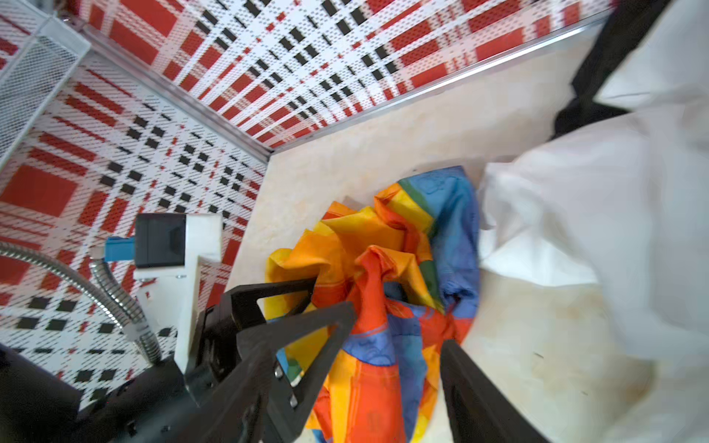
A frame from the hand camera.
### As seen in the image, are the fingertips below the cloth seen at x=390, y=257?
Yes

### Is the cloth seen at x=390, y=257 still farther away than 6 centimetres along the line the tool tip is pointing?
Yes

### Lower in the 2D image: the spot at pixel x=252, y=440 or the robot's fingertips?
The spot at pixel x=252, y=440

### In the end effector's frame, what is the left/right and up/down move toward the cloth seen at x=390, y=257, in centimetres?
2.9 right, 3.6 down

